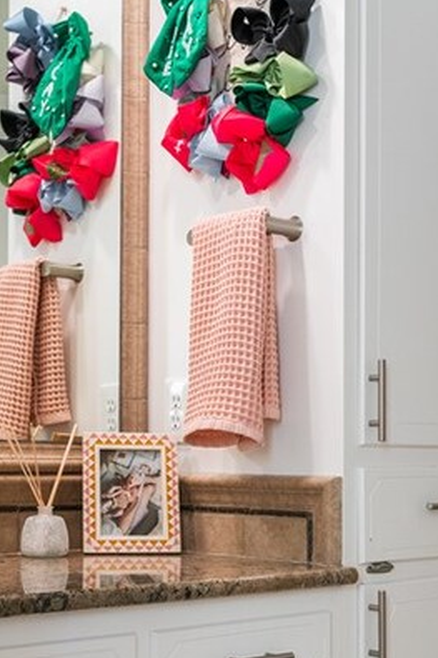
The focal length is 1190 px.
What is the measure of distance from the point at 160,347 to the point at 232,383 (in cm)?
43

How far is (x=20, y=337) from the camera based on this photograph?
2.36 metres

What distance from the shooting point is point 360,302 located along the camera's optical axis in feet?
7.26

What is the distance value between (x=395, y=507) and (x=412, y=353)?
0.96 feet

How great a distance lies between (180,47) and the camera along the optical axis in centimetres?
247

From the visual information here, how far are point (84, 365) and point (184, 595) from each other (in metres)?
0.82

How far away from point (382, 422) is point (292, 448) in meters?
0.18

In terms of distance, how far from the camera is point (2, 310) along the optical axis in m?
2.36

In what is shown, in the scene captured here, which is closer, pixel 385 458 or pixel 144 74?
pixel 385 458

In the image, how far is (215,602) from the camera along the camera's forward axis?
1.87 meters

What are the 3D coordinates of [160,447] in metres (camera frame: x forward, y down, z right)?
(2.38, 0.24, -0.12)

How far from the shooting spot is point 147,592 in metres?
1.75

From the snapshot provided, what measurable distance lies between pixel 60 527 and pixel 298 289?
638 mm

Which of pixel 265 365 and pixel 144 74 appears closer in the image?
pixel 265 365

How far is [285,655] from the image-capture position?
1988 mm

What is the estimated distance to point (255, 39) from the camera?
2.34 meters

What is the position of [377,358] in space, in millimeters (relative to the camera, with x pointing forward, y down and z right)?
(2226, 58, 292)

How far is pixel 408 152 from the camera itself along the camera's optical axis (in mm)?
2328

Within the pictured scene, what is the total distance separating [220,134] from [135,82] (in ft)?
1.24

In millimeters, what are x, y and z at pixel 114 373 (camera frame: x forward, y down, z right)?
(2554, 98, -226)
